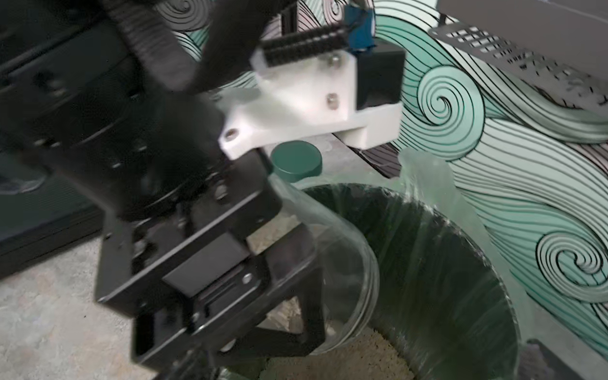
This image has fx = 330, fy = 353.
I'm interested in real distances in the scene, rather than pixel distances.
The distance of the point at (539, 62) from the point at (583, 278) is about 342 mm.
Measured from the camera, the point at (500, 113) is 438 mm away.
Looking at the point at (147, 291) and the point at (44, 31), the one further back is the point at (147, 291).
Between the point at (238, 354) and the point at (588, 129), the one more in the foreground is the point at (238, 354).
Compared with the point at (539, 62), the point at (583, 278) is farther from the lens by 170 mm.
